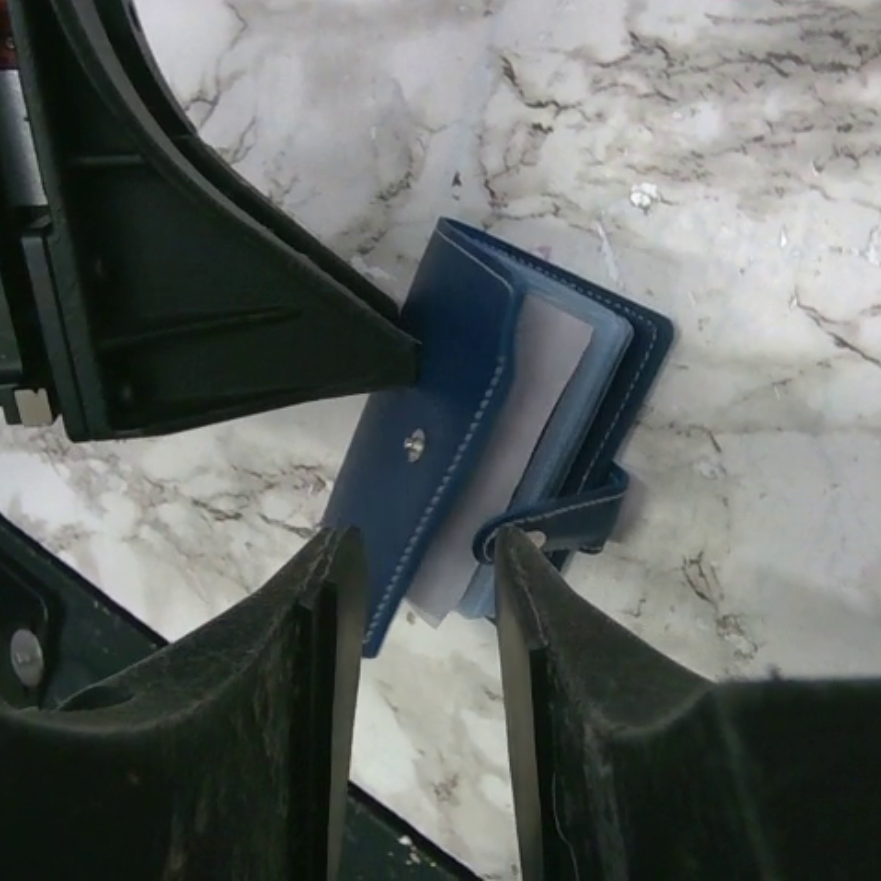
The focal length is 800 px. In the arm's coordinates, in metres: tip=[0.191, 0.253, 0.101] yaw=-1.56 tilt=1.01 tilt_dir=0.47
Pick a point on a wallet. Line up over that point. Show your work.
Wallet: pixel (486, 447)
Where the gripper would land: (586, 514)
Gap right in the image ≈ -0.020 m
Gap up in the image ≈ 0.017 m
Image right, in the arm's axes = (cos(yaw), sin(yaw)) = (cos(-1.56), sin(-1.56)) = (0.011, -1.000)
Image up, in the arm's axes = (-sin(yaw), cos(yaw)) = (1.000, 0.011)
Move = gap right × image right + gap up × image up = -0.020 × (0.011, -1.000) + 0.017 × (1.000, 0.011) = (0.017, 0.020) m
Target = tip + move = (0.191, 0.253) + (0.017, 0.020) = (0.208, 0.273) m
Length of the move = √(0.017² + 0.020²) = 0.026 m
Already lined up (within 0.02 m)? 0.026 ≥ 0.02, so no
